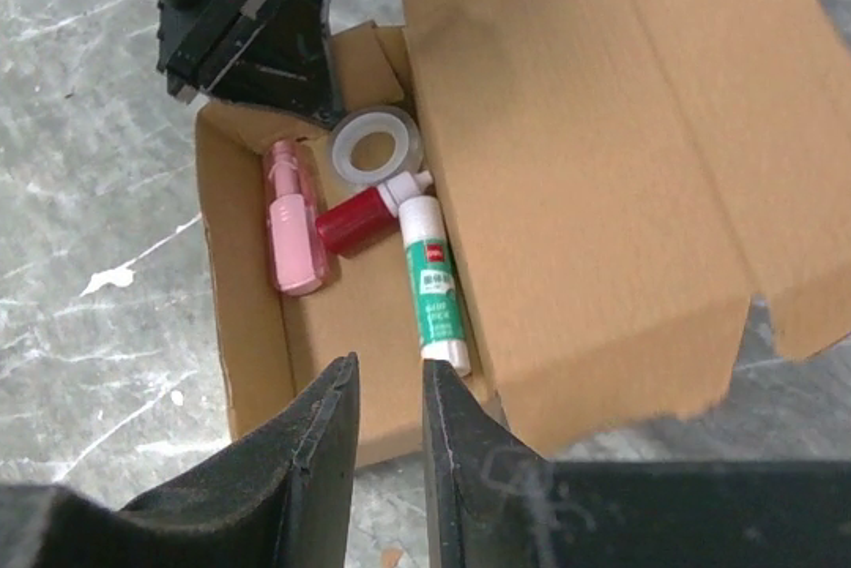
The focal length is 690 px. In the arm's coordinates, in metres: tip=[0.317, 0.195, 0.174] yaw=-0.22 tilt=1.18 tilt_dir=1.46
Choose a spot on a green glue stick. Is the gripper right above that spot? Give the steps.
Green glue stick: at (421, 210)
Spot straight below the gripper: (503, 437)
Gap right in the image ≈ -0.028 m
Gap up in the image ≈ 0.096 m
Image right, in the arm's axes = (cos(yaw), sin(yaw)) = (cos(-0.22), sin(-0.22)) = (0.976, -0.218)
Image up, in the arm's axes = (-sin(yaw), cos(yaw)) = (0.218, 0.976)
Move = gap right × image right + gap up × image up = -0.028 × (0.976, -0.218) + 0.096 × (0.218, 0.976) = (-0.006, 0.100) m
New position = tip + move = (0.317, 0.195) + (-0.006, 0.100) = (0.311, 0.295) m
Distance to move = √((-0.006)² + 0.100²) = 0.100 m
Lined up (within 0.02 m)? 0.100 ≥ 0.02, so no
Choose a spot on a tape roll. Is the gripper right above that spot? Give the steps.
Tape roll: at (374, 120)
Spot straight below the gripper: (503, 437)
Gap right in the image ≈ -0.057 m
Gap up in the image ≈ 0.155 m
Image right, in the arm's axes = (cos(yaw), sin(yaw)) = (cos(-0.22), sin(-0.22)) = (0.976, -0.218)
Image up, in the arm's axes = (-sin(yaw), cos(yaw)) = (0.218, 0.976)
Move = gap right × image right + gap up × image up = -0.057 × (0.976, -0.218) + 0.155 × (0.218, 0.976) = (-0.022, 0.164) m
New position = tip + move = (0.317, 0.195) + (-0.022, 0.164) = (0.295, 0.359) m
Distance to move = √((-0.022)² + 0.164²) = 0.165 m
Lined up (within 0.02 m)? 0.165 ≥ 0.02, so no
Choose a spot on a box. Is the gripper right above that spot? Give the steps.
Box: at (672, 166)
Spot straight below the gripper: (503, 437)
Gap right in the image ≈ 0.072 m
Gap up in the image ≈ 0.082 m
Image right, in the arm's axes = (cos(yaw), sin(yaw)) = (cos(-0.22), sin(-0.22)) = (0.976, -0.218)
Image up, in the arm's axes = (-sin(yaw), cos(yaw)) = (0.218, 0.976)
Move = gap right × image right + gap up × image up = 0.072 × (0.976, -0.218) + 0.082 × (0.218, 0.976) = (0.088, 0.064) m
New position = tip + move = (0.317, 0.195) + (0.088, 0.064) = (0.405, 0.259) m
Distance to move = √(0.088² + 0.064²) = 0.109 m
Lined up (within 0.02 m)? 0.109 ≥ 0.02, so no
